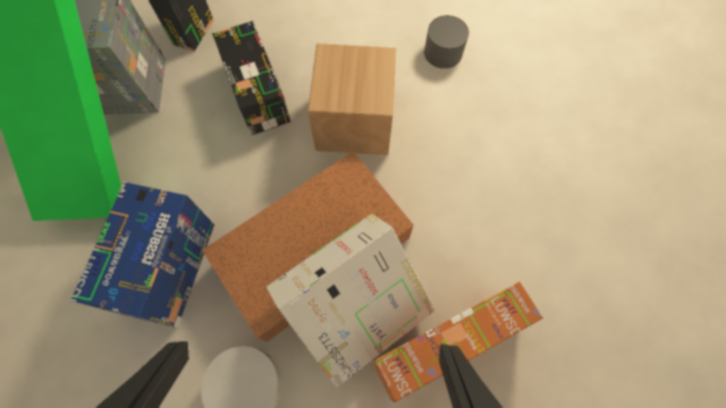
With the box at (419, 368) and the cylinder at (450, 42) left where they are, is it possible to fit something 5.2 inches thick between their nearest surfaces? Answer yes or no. Yes
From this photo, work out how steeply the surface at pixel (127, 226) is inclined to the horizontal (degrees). 0°
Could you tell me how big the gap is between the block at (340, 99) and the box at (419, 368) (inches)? 5.6 inches
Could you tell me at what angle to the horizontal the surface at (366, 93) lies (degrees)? 0°
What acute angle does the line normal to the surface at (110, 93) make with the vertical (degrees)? 90°
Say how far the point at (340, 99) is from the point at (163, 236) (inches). 6.1 inches
